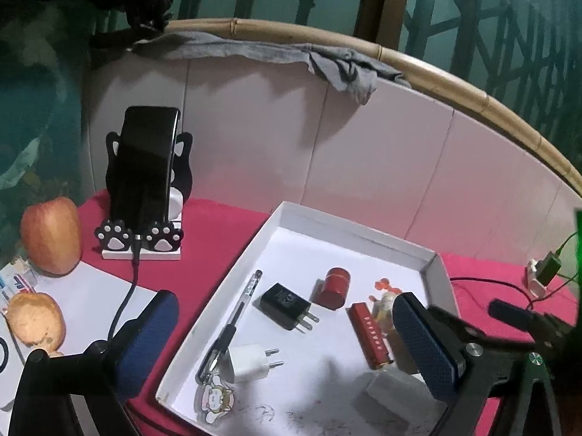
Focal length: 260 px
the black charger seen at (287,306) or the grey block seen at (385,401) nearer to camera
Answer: The grey block, it seems.
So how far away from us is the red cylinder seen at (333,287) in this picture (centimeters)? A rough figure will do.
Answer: Maybe 26 cm.
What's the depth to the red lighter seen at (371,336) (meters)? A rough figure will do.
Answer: 0.23 m or so.
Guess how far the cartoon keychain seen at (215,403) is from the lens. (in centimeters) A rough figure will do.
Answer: The depth is 16 cm.
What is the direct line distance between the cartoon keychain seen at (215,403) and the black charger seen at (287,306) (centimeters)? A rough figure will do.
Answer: Approximately 11 cm.
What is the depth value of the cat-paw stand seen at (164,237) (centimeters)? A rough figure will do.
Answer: It's about 26 cm away.
